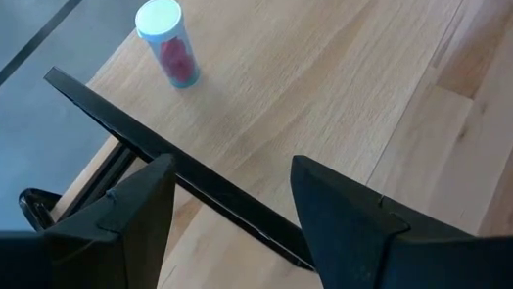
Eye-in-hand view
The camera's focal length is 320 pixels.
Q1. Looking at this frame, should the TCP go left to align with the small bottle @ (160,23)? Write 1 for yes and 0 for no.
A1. 1

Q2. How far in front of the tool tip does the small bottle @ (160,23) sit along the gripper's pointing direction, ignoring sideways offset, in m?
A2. 0.078

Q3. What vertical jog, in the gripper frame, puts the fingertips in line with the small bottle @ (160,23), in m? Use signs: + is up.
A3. 0.044

